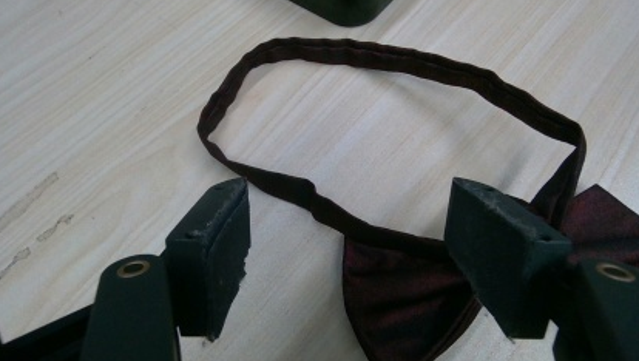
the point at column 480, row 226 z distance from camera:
8 cm
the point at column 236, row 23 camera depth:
20 cm
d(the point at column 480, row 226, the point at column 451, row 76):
11 cm
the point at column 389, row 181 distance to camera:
16 cm
